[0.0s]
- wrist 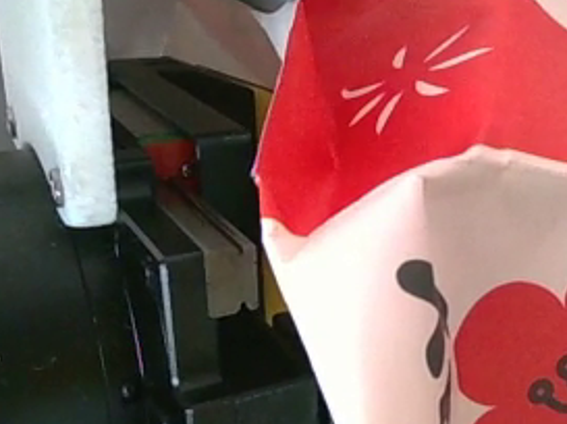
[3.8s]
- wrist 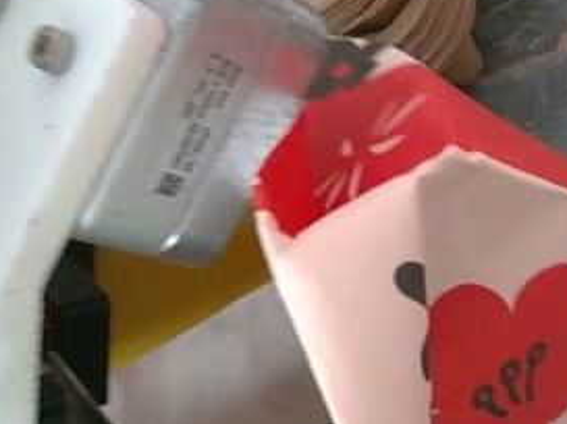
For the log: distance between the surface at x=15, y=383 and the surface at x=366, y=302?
64 mm.

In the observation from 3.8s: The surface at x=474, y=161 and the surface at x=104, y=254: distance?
119 mm.

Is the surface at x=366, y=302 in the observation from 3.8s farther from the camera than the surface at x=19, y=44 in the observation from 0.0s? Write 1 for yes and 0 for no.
0

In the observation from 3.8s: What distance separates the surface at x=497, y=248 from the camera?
100 mm.

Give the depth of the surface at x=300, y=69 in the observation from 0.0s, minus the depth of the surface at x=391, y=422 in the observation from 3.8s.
33 mm.

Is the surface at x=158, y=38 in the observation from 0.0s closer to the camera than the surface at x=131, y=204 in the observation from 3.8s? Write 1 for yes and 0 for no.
0

